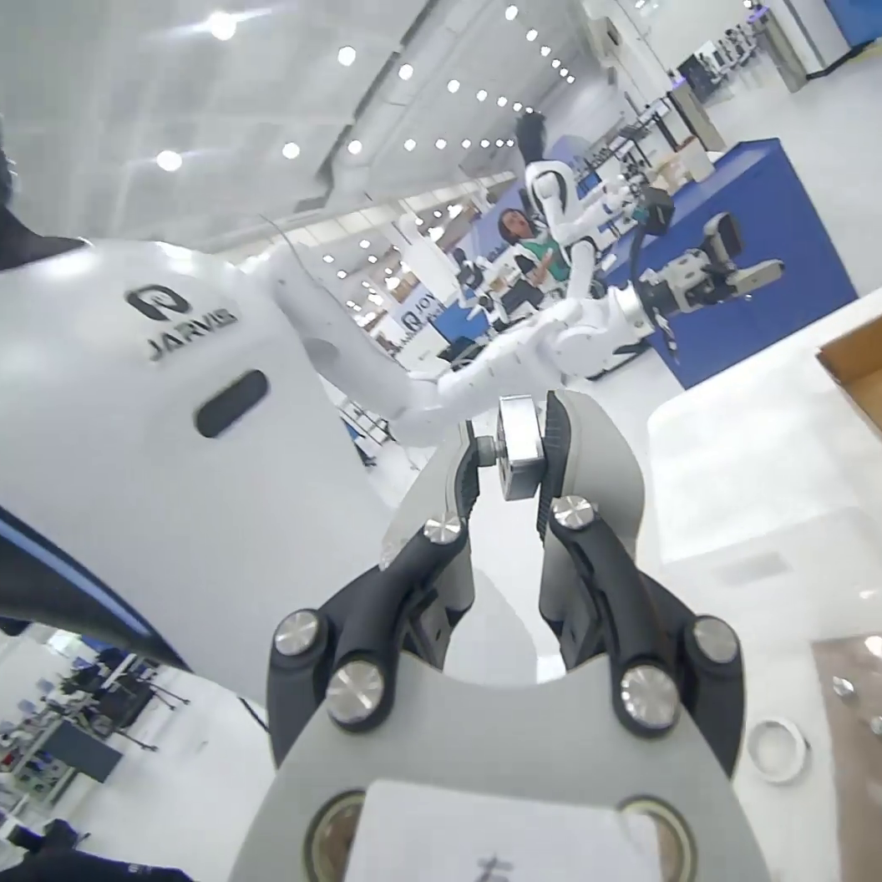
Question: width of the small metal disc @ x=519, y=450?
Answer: 1.3 cm.

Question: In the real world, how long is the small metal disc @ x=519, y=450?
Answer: 3.3 cm.

